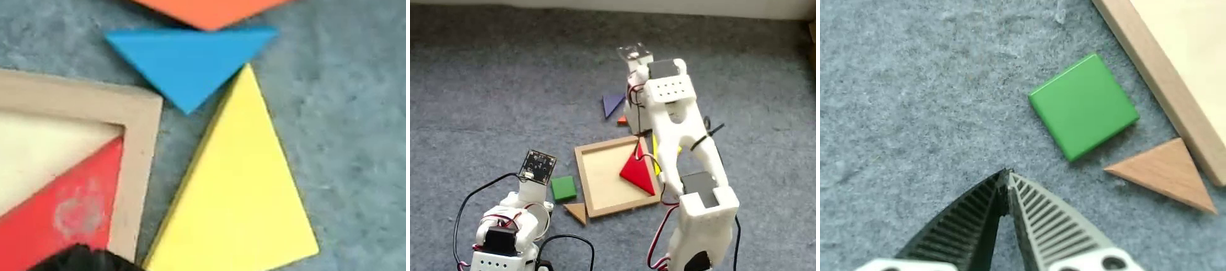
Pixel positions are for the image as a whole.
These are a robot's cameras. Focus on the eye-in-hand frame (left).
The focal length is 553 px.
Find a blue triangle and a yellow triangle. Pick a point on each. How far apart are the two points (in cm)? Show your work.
Blue triangle: at (188, 59), depth ~ 15.6 cm
Yellow triangle: at (230, 194), depth ~ 17.3 cm
Offset in the image plane ~ 4.2 cm
Depth offset = 17.3 - 15.6 = 1.7 cm
Straight-line distance = sqrt(offset in the image plane**2 + depth offset**2) = sqrt(4.2**2 + 1.7**2) = 4.5 cm
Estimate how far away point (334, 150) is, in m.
0.175
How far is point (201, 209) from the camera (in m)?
0.175
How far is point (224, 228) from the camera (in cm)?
17.7
